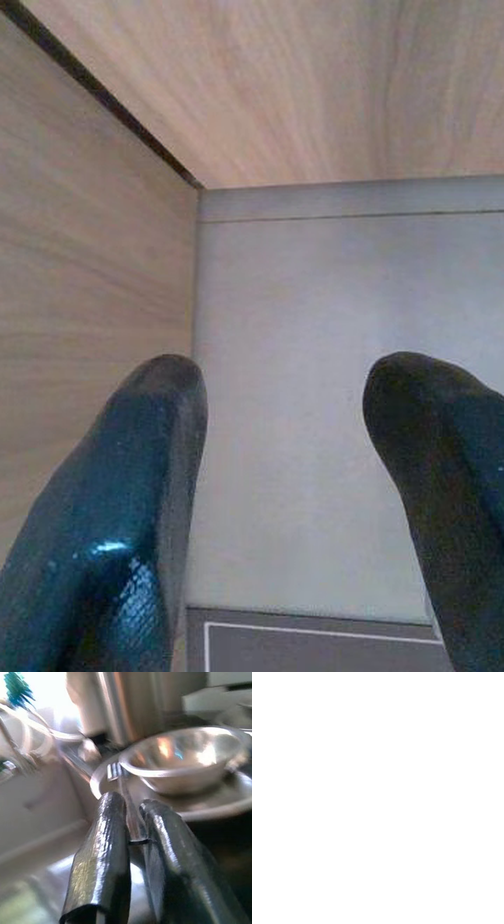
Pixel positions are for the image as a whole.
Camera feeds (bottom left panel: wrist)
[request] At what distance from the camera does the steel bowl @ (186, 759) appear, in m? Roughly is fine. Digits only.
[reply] 0.24
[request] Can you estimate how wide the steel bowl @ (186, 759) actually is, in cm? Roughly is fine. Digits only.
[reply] 10
